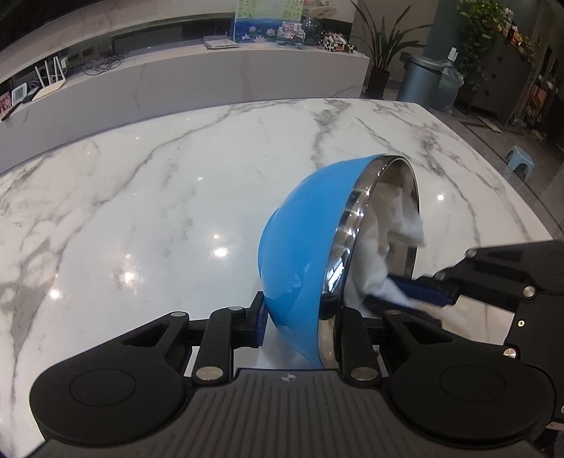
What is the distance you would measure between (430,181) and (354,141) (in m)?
0.119

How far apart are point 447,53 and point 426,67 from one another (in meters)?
0.603

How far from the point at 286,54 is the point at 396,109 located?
91.0 cm

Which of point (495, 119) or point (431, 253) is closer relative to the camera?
point (431, 253)

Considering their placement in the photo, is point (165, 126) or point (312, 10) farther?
point (312, 10)

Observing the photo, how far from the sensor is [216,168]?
0.880 feet

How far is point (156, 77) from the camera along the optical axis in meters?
0.920

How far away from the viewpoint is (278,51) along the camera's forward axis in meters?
1.050

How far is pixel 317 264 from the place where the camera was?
91mm

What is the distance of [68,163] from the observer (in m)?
0.256

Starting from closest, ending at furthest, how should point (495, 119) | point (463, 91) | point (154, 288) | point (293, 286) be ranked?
point (293, 286) → point (154, 288) → point (463, 91) → point (495, 119)

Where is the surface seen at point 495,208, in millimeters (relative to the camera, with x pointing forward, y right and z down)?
(304, 314, -41)

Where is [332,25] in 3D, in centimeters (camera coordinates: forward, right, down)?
(114.8, 26.3, -121.1)

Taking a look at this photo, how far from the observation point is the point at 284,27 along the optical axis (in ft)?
3.481

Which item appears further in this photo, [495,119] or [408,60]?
[495,119]

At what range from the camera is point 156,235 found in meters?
0.207

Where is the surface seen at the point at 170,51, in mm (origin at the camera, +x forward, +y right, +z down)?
(960, -567, -898)

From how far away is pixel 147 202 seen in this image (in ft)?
0.751

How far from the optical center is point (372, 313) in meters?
0.153

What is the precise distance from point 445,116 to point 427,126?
65.28 inches

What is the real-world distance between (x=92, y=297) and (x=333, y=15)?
164.9 centimetres

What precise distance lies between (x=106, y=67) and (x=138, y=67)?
217mm

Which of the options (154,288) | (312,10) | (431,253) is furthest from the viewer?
(312,10)
